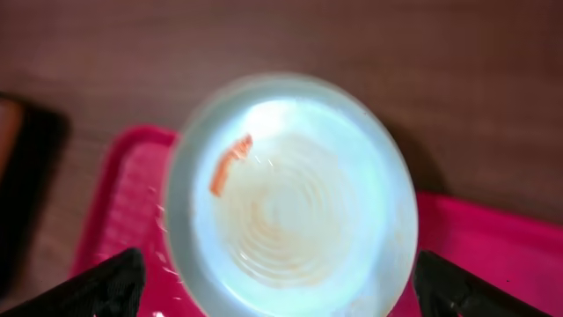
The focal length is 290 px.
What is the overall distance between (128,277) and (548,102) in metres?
0.235

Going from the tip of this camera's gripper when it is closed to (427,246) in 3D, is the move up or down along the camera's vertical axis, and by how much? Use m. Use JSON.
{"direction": "down", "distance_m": 0.022}

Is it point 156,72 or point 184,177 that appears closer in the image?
point 184,177

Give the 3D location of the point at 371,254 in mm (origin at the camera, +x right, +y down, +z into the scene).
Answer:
(59, 62, 181)

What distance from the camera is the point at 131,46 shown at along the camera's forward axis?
32.2 centimetres

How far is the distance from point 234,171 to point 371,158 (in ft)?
0.351

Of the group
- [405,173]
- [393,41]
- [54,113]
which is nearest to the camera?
[405,173]

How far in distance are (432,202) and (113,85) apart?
338 mm

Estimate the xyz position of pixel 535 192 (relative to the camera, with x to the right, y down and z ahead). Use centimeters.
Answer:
(15.1, 2.1, 16.6)

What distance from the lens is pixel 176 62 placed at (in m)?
0.291

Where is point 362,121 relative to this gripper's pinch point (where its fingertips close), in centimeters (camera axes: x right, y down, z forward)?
(5.0, -5.6, 7.6)

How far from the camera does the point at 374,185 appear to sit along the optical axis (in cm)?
18.1

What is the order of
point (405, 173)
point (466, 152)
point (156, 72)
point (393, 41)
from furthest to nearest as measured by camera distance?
point (156, 72) → point (393, 41) → point (466, 152) → point (405, 173)

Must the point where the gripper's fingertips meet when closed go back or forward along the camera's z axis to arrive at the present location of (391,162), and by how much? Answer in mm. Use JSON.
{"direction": "forward", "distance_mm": 69}

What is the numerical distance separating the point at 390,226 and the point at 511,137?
0.094 metres

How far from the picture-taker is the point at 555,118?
168 mm

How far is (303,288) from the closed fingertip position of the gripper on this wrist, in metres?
0.122

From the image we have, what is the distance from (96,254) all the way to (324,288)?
9.36 inches

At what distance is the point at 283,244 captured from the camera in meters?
0.212

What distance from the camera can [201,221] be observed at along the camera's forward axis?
0.232 metres

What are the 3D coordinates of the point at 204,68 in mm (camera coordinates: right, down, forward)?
(-72, -86, 276)

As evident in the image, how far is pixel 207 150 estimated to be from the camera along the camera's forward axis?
0.745 ft

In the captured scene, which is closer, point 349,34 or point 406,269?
point 406,269

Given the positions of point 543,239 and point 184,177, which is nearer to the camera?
point 543,239

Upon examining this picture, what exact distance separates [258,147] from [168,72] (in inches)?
5.70

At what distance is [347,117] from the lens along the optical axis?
179 mm

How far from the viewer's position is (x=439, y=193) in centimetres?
18.4
